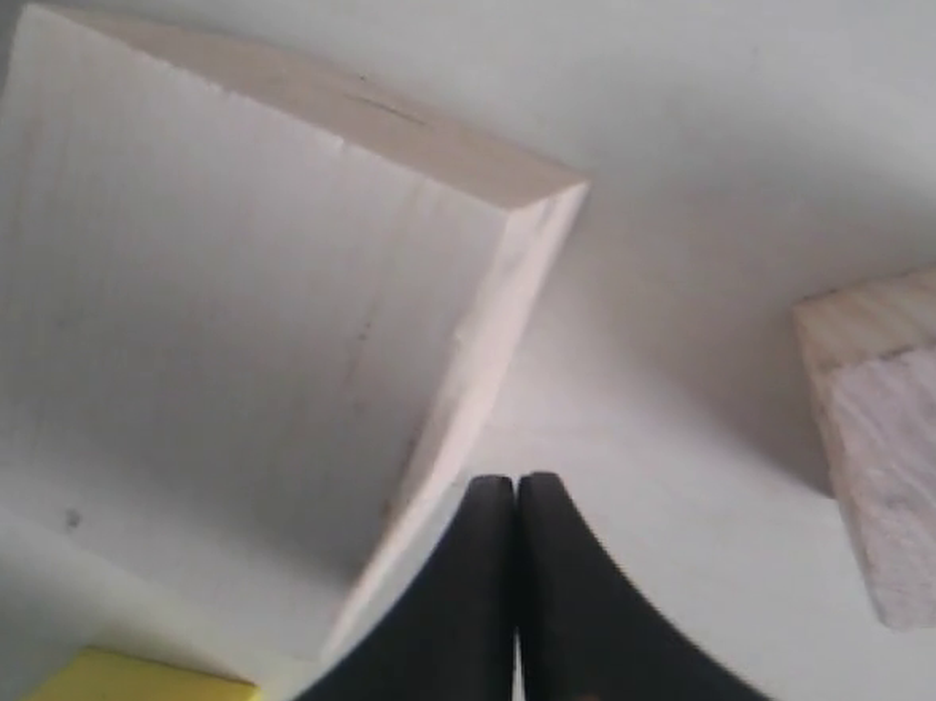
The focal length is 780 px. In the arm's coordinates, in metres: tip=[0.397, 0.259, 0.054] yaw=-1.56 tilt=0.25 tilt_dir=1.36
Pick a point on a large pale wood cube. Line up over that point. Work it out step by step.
Large pale wood cube: pixel (912, 353)
Spot straight below the gripper: (581, 368)
Gap right in the picture ≈ 0.056 m
Gap up in the picture ≈ 0.026 m
Picture right, in the arm's axes = (cos(yaw), sin(yaw)) = (cos(-1.56), sin(-1.56)) = (0.011, -1.000)
Picture up, in the arm's axes = (-sin(yaw), cos(yaw)) = (1.000, 0.011)
Move = gap right × picture right + gap up × picture up = 0.056 × (0.011, -1.000) + 0.026 × (1.000, 0.011) = (0.027, -0.056) m
New position = tip + move = (0.397, 0.259) + (0.027, -0.056) = (0.424, 0.203) m
Distance to move = √(0.027² + (-0.056)²) = 0.062 m
Lined up already (within 0.02 m)? 0.062 ≥ 0.02, so no
